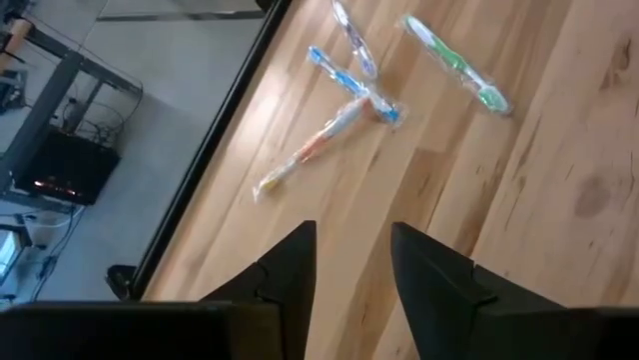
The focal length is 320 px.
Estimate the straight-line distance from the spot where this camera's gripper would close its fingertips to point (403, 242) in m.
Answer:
0.02

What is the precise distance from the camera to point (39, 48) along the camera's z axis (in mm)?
2520

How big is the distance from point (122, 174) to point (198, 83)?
93.9 cm

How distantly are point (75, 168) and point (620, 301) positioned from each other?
299.5cm

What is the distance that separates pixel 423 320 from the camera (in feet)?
0.26

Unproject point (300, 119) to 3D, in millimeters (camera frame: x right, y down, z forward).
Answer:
(-30, -88, 449)

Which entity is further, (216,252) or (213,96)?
(213,96)

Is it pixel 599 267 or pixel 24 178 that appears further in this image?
pixel 24 178

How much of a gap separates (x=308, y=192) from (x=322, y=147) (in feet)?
0.20

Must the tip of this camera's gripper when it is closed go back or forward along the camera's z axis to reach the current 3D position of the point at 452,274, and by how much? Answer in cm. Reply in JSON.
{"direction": "back", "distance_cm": 4.1}

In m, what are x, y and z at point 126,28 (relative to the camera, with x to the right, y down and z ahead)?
(-2.064, -1.630, 3.378)

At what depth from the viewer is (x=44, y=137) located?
2207 mm

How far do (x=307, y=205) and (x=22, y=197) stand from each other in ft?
9.56

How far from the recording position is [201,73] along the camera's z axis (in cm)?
246.2

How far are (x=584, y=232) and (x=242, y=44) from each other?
2.44 m

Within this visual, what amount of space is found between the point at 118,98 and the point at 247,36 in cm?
141.9

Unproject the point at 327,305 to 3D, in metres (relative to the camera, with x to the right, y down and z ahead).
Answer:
(0.007, 0.127, 0.335)

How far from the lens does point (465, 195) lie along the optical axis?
302mm

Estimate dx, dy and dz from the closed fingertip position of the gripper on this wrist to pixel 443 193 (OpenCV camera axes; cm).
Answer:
(10.8, -0.9, 20.3)

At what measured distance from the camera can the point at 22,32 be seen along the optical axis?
2161 mm

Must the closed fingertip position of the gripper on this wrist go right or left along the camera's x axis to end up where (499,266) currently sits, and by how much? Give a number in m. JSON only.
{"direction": "right", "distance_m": 0.139}

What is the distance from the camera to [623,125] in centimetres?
25.6

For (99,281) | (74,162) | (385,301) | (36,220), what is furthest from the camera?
(36,220)

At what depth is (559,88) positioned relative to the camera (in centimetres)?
29.0

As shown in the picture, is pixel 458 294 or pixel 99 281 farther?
pixel 99 281

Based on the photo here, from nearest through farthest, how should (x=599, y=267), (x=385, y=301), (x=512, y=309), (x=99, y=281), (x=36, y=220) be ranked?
1. (x=512, y=309)
2. (x=599, y=267)
3. (x=385, y=301)
4. (x=99, y=281)
5. (x=36, y=220)

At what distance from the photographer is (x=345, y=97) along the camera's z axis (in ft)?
1.37
